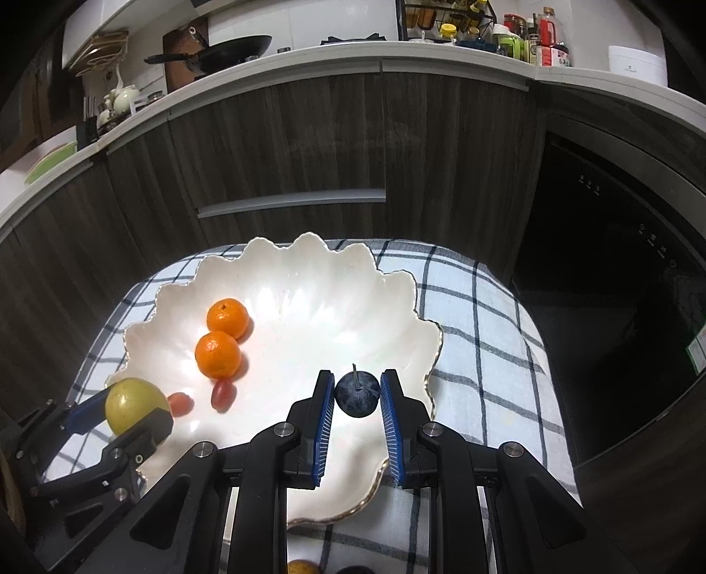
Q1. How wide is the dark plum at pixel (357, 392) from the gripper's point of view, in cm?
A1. Approximately 2.0cm.

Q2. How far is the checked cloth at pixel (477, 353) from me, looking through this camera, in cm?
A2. Somewhere near 23.4cm.

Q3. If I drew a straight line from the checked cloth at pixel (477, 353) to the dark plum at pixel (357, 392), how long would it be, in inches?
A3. It comes to 6.6in.

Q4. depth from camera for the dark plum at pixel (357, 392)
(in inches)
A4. Close to 4.3in.

